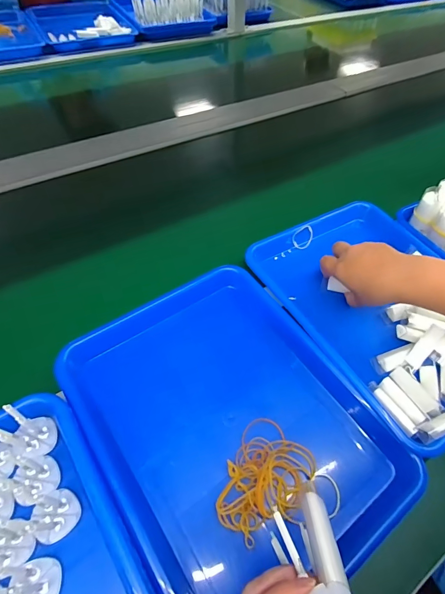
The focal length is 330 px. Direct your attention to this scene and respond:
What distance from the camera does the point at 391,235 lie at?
0.51m

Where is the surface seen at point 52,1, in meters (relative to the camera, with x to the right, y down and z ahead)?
(-0.529, -0.931, 1.132)

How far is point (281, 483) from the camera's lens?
311mm

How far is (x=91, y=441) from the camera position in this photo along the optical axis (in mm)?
324

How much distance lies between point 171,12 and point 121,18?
14.3 centimetres

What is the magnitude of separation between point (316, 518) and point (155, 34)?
4.054 ft

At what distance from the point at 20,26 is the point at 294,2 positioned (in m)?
1.57

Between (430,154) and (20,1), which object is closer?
(430,154)

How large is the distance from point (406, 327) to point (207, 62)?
1.32 m

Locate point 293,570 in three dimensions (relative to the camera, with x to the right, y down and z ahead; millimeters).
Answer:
(45, 171, 202)

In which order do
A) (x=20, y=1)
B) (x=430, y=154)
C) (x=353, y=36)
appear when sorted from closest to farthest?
(x=430, y=154) → (x=20, y=1) → (x=353, y=36)

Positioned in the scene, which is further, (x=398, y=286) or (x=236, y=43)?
(x=236, y=43)

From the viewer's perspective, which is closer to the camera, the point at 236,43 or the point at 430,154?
the point at 430,154

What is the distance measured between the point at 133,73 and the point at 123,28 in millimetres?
347

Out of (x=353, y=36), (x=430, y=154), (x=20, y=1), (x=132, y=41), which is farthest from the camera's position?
(x=353, y=36)

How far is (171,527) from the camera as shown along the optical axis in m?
0.30

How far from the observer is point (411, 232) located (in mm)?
488

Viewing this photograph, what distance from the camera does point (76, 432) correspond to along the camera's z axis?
1.060 ft

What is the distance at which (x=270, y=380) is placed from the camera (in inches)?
15.32

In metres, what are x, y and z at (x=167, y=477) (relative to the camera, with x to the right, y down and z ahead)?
(-0.053, 0.177, 0.330)

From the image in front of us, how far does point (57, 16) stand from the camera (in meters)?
1.05

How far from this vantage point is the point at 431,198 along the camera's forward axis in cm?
46.4

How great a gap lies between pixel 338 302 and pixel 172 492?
298 mm
